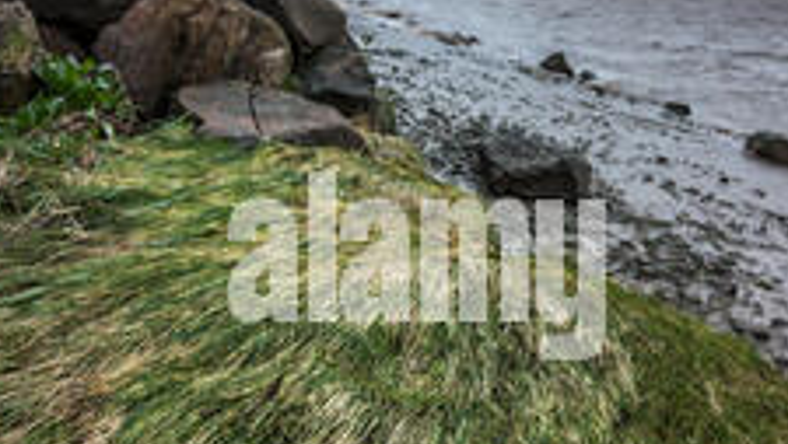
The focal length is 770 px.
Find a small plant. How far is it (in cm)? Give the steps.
Position in the image: (75, 96)
Edges: (19, 110), (124, 96)
Span in the image = √((124 - 19)² + (110 - 96)²) = 106 px
True span ≈ 40.7 cm
Distance = focal length × true span / span in the image = 770 × 40.7 / 106 = 295.7 cm
